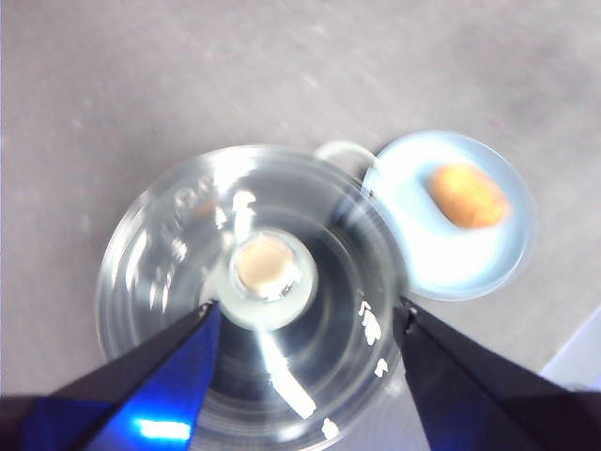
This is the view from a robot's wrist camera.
Relative to the potato seen at (467, 195), how far left/right, up/down and forward/back is the lid seen at (254, 291), using the camera's directions? I need it in centimetres. Use signs: + is right and up and forward.
[-21, -8, -19]
Imagine someone sliding the knob over to the potato. Right or left, in the image?
right
Direction in the image for moving the potato to the knob? Answer up or down.
down
Given a 15 cm finger opening, is the potato too wide?
No.
With respect to the camera, is the knob moved farther or closer when it's brought to the potato?
farther
